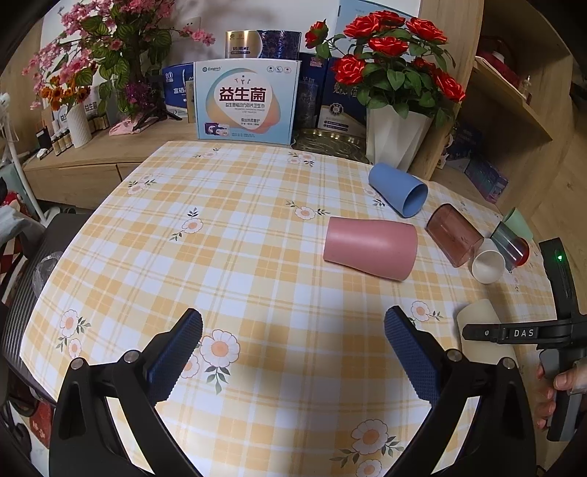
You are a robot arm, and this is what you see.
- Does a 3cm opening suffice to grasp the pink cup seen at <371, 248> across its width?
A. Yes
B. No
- B
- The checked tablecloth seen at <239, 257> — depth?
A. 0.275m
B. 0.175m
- A
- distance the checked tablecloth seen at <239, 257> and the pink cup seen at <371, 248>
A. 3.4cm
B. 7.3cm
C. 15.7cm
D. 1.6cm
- C
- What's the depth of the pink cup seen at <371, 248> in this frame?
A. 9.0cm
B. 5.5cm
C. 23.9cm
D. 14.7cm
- C
